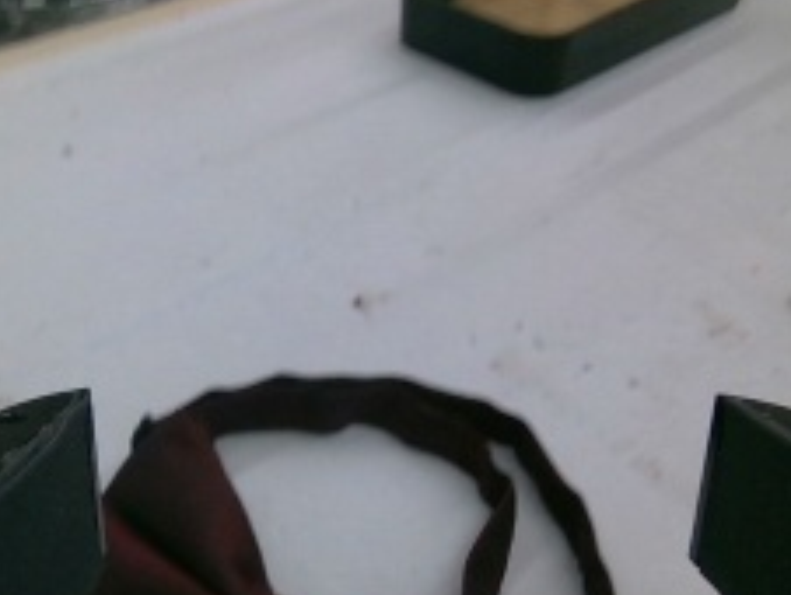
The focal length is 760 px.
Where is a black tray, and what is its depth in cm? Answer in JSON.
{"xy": [537, 54], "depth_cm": 33.5}
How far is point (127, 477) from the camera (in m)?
0.183
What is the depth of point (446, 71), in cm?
36.8
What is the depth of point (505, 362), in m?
0.234
